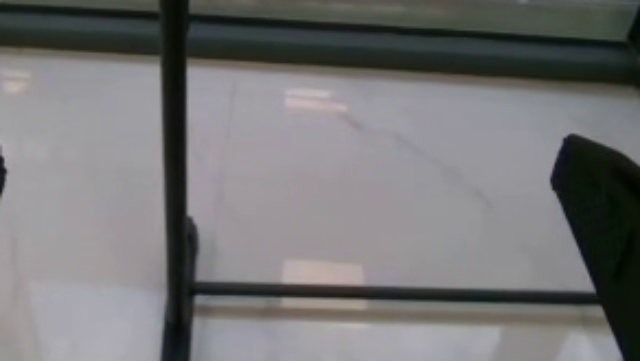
Along the camera's viewing axis, the spot at pixel 154,145 is 1.199 meters out.
Depth-wise, the spot at pixel 218,125 exceeds the spot at pixel 540,322 by 0.247 meters.
By my estimate, the spot at pixel 386,200 is 1.166 meters from the camera.
Looking at the spot at pixel 172,5 and the spot at pixel 524,49, the one further back is the spot at pixel 524,49.
distance from the spot at pixel 524,49 to the spot at pixel 154,145 is roughly 0.772 meters
The photo places the spot at pixel 522,55 at a depth of 1.474 meters.
